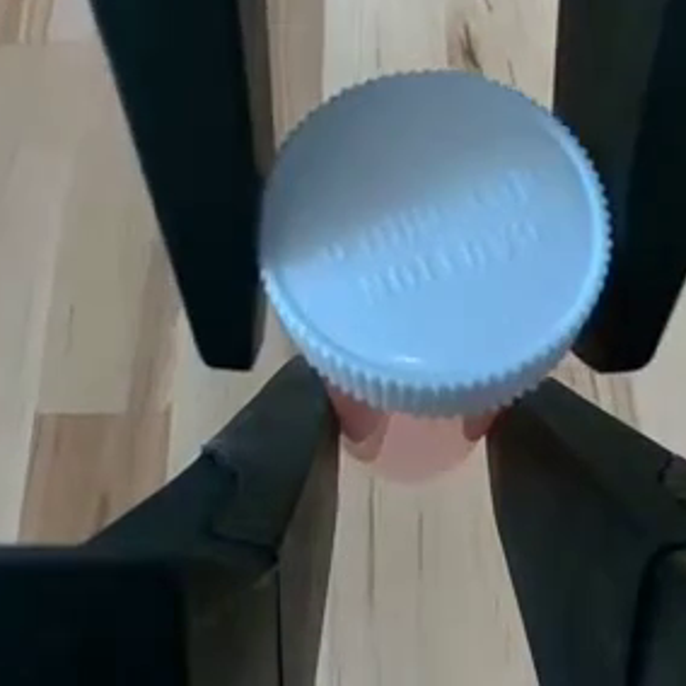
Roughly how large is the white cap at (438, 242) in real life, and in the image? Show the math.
Actual size ≈ 2.8 cm
Edge pixels: (262, 242), (607, 242)
Size in the image = 607 - 262 = 345 px
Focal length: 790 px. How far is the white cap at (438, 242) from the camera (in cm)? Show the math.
Distance = focal length * actual size / size in the image = 790 * 2.8 / 345 = 6.4 cm
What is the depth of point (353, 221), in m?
0.064
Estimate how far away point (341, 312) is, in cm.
6.2
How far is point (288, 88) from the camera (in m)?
0.286
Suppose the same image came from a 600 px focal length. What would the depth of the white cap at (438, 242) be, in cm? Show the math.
Distance = focal length * actual size / size in the image = 600 * 2.8 / 345 = 4.9 cm
